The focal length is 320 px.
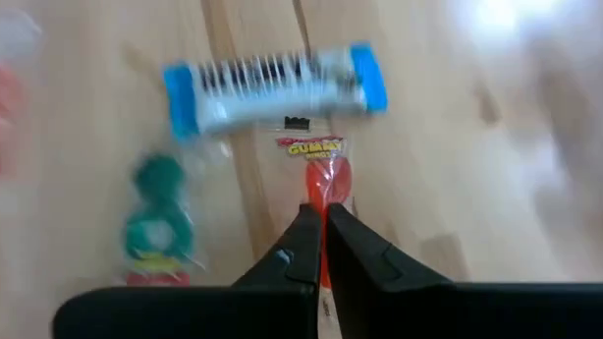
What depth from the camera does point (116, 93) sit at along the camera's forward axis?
0.131 metres

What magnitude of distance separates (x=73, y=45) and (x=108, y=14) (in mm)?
21

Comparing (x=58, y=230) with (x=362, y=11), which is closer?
(x=58, y=230)

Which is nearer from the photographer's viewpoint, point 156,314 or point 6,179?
point 156,314

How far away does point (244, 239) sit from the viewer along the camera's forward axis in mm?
126

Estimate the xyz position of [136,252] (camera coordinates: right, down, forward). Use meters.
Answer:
(-0.059, 0.029, 0.113)

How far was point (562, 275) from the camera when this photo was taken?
0.473 feet

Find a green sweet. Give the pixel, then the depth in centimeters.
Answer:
[157,218], 11.8 centimeters

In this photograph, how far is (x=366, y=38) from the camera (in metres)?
0.156

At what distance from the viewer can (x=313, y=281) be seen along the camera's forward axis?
0.196 ft

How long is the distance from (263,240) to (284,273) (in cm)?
6.6

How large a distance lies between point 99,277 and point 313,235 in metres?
0.088

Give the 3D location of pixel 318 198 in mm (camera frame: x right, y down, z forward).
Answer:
(6, 11, 117)

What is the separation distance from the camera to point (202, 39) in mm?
143

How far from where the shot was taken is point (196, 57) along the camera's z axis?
140mm

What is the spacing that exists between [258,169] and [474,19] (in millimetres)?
142

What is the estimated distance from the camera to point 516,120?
0.522 ft

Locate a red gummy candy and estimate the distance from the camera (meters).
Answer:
[324, 179], 0.123 meters

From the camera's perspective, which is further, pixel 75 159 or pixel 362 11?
pixel 362 11
